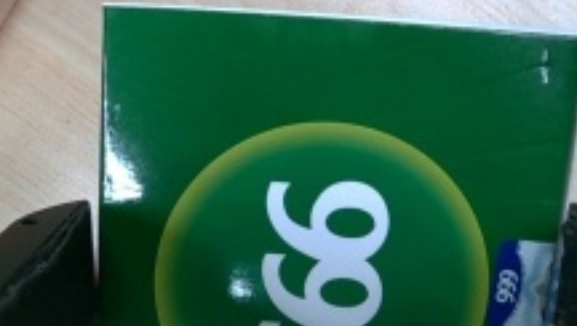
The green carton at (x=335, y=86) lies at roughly 8.1 centimeters from the camera.
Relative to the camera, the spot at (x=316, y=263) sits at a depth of 8.5 centimeters.
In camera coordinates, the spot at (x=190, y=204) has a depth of 8.5 centimeters.
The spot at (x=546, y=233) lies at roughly 8.4 centimeters from the camera.
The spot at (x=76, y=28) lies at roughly 16.3 centimeters from the camera.
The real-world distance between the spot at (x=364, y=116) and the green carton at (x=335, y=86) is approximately 0.6 centimeters.
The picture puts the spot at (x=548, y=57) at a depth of 8.0 centimeters.
